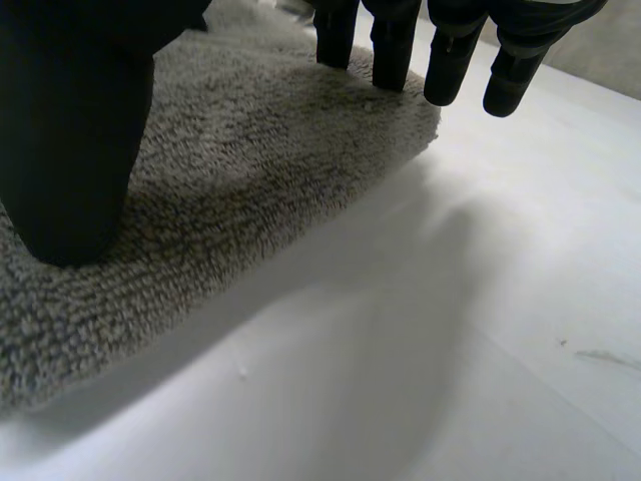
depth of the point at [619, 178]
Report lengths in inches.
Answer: roughly 10.6 inches
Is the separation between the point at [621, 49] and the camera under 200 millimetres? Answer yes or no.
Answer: no
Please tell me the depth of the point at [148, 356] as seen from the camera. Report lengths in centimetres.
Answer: roughly 11.0 centimetres
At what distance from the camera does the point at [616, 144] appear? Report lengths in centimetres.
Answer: roughly 32.9 centimetres
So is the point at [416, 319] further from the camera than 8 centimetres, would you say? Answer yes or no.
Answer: yes
